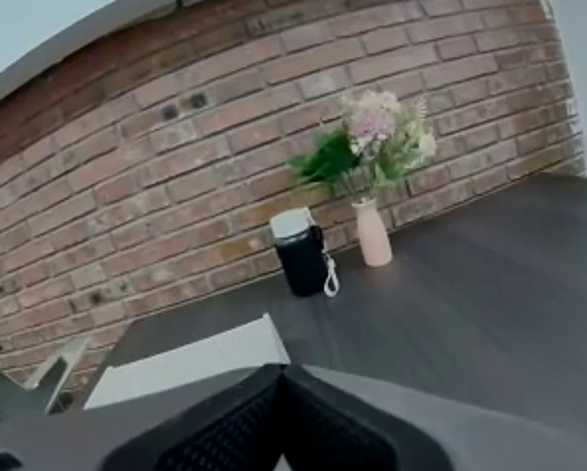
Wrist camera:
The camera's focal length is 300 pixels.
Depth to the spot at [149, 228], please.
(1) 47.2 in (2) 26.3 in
2
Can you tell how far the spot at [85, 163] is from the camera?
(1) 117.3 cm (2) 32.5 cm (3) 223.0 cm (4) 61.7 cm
4
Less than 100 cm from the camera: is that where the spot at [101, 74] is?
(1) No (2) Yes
2
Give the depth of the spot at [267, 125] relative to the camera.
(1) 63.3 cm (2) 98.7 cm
1
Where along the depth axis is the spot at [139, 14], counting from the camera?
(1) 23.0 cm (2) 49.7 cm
2
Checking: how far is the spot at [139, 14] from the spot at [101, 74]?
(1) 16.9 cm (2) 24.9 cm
1
